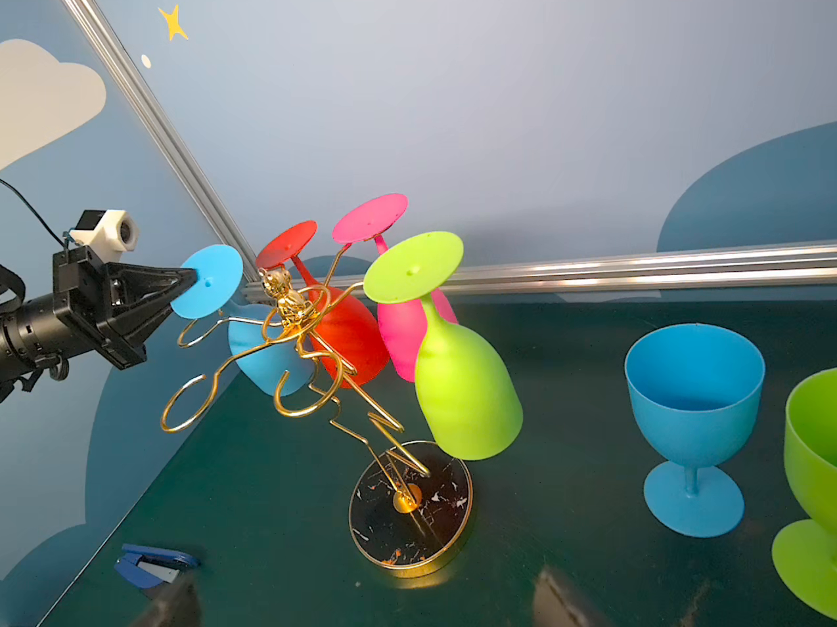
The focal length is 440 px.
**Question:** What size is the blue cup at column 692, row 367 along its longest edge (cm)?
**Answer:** 18.2

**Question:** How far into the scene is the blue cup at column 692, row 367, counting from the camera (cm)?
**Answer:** 36.2

